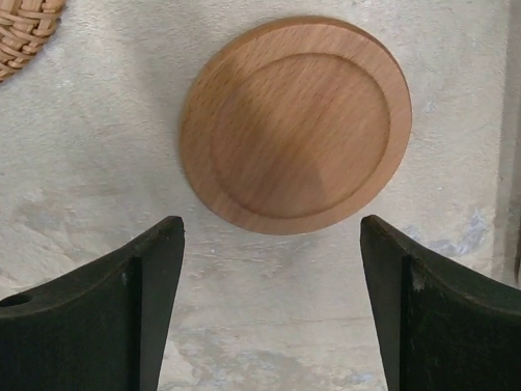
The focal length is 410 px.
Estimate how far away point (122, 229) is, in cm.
16.7
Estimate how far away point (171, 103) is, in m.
0.14
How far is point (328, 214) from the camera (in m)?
0.18
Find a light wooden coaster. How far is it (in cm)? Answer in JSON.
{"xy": [296, 124], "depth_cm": 15.1}
